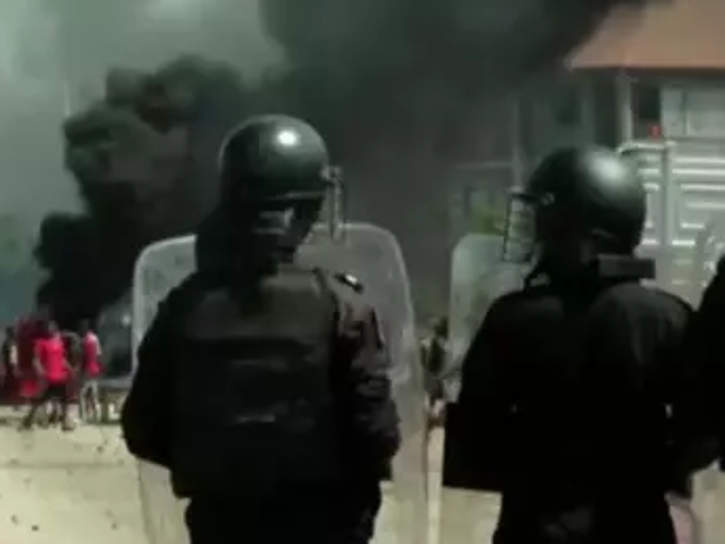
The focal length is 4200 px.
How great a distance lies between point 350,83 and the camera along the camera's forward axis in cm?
4994

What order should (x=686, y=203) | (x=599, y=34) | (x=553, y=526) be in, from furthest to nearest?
(x=599, y=34) > (x=686, y=203) > (x=553, y=526)

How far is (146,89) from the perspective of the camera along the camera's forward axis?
49.8 metres

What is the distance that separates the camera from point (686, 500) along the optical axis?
8.45m

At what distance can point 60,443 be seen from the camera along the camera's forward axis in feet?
111

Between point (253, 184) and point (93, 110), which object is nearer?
point (253, 184)

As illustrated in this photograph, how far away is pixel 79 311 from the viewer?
1953 inches

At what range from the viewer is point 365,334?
326 inches

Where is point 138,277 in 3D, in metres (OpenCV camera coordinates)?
(-0.54, 0.01, 10.15)

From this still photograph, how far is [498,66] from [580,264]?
40.8m

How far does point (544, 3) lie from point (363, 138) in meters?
5.25

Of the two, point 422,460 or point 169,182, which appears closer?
point 422,460

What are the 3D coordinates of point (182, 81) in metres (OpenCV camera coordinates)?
(-2.07, -2.19, 48.14)

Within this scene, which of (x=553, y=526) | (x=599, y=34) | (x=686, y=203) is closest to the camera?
(x=553, y=526)

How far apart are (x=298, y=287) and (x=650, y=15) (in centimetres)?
3867

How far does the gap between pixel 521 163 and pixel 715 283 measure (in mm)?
33807

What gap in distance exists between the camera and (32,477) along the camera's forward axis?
2751 centimetres

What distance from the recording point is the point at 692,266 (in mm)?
10620

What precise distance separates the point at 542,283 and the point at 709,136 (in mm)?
21325

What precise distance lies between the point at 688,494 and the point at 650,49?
37513 millimetres

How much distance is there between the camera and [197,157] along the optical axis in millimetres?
50937

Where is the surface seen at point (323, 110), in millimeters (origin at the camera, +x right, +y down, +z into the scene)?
(-463, -1915, 49816)
